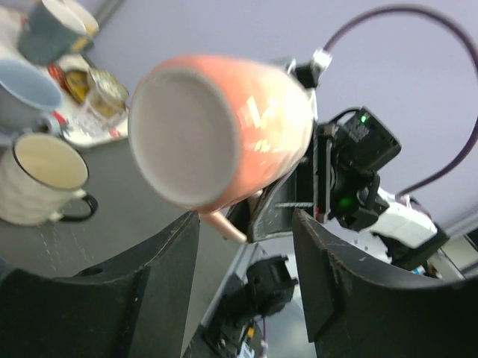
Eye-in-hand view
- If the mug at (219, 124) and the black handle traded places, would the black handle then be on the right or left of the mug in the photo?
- right
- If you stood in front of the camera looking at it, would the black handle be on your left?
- no
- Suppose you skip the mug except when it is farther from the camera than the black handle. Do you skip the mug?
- yes
